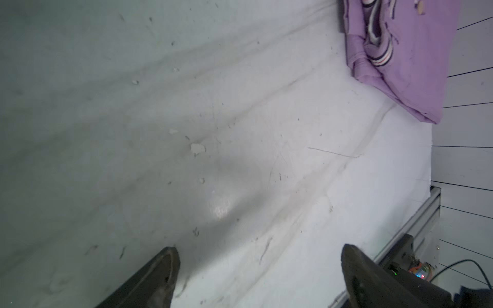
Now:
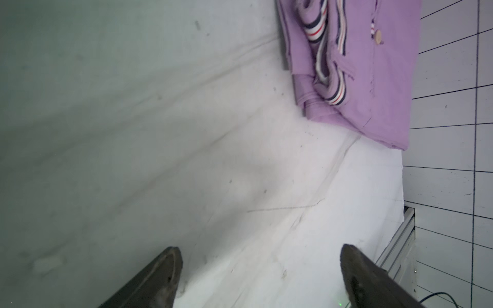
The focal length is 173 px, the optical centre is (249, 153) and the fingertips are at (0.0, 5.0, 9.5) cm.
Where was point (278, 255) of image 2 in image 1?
[327, 191]
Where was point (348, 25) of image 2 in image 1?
out of view
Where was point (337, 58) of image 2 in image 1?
[387, 20]
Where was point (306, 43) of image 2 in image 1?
[361, 7]
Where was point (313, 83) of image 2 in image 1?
[364, 43]
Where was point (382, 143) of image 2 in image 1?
[415, 114]
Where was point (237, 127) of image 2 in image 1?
[304, 75]
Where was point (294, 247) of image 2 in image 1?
[339, 189]
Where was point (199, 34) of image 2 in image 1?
out of view
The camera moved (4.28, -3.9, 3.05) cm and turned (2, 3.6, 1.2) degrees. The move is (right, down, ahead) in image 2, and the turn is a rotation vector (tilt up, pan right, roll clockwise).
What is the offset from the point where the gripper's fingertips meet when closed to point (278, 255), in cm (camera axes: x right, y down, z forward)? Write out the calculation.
In image 1: (327, 191)
Lens distortion: small
Corrected for the turn = (327, 191) rotated by (-2, -3.6, -1.2) degrees = (316, 195)
Parallax in y = 195 − 255 = -60 px
Pixels from centre = 195 − 153 = 42 px
Depth = (focal length × move down − pixels from centre × move ahead) / parallax = (173 × (-3.9) − 42 × 3.05) / (-60) = (-674.7 − 128.1) / (-60) = -802.8 / (-60) = 13.4 cm
Right of the camera ≈ 2.3 cm
Down from the camera ≈ 7.4 cm
From the fingertips = (right, down, depth) − fingertips = (2.3, 7.4, 13.4) − (0.0, 5.0, 9.5) = (2.3, 2.4, 3.9) cm
Would closing now pinch that exact spot? no
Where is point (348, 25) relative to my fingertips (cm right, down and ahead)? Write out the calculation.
In image 1: out of view, so can't triangulate
Depth by eye ≈ 14.6 cm
Right of the camera ≈ 8.4 cm
Down from the camera ≈ -10.1 cm
From the fingertips = (right, down, depth) − fingertips = (8.4, -10.1, 14.6) − (0.0, 5.0, 9.5) = (8.4, -15.1, 5.1) cm
Would closing now pinch that exact spot? no
